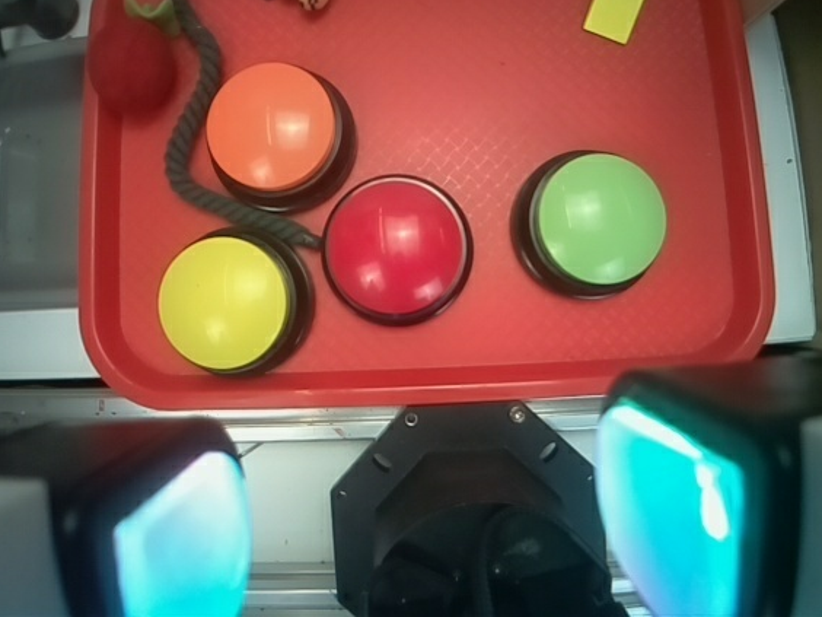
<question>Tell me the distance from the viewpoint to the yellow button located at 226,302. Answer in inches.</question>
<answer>9.2 in</answer>
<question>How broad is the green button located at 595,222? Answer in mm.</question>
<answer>72 mm</answer>
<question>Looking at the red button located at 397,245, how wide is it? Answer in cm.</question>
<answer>7.8 cm</answer>
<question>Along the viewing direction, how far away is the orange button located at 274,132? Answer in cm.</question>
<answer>24.9 cm</answer>
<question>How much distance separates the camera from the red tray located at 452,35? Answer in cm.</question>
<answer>28.9 cm</answer>
